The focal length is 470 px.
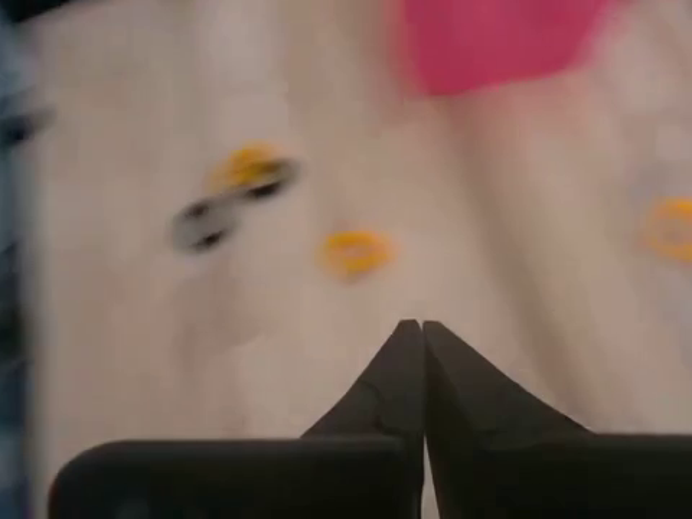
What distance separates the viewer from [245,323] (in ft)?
1.41

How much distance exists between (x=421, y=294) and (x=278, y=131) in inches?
8.78

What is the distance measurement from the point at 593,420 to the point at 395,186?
253mm

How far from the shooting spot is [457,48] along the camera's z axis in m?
0.46

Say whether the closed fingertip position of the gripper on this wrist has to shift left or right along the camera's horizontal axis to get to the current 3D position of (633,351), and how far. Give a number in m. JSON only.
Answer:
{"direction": "right", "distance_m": 0.206}

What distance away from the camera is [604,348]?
35.1 centimetres

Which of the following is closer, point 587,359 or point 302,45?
point 587,359

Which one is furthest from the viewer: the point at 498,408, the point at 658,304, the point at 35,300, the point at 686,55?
the point at 35,300

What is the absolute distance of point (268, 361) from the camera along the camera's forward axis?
413 mm

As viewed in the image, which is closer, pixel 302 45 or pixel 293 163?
pixel 293 163

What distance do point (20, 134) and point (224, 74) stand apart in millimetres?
251

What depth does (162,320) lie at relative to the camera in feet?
1.47

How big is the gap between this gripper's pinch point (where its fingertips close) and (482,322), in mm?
289

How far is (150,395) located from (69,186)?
254 mm

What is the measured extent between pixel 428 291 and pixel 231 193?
0.22 meters

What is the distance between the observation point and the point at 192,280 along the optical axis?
1.490ft

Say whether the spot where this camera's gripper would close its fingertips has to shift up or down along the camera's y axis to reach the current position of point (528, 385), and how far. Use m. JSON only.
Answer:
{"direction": "down", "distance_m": 0.080}

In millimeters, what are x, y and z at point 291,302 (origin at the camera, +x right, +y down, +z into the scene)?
(-48, 38, 424)

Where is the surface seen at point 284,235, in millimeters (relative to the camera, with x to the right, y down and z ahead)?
(-57, -22, 445)

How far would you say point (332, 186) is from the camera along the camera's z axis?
0.45 meters

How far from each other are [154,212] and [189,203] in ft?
0.13

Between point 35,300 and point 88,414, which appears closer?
point 88,414

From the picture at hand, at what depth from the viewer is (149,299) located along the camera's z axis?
0.46 meters

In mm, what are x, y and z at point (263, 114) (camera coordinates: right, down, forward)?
(-85, -150, 490)

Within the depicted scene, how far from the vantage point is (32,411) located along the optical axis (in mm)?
454

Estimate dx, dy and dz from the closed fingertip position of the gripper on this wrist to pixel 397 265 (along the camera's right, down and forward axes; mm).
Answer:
(28, -13, 302)

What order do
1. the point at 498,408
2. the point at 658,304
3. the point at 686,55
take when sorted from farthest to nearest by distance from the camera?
the point at 686,55
the point at 658,304
the point at 498,408
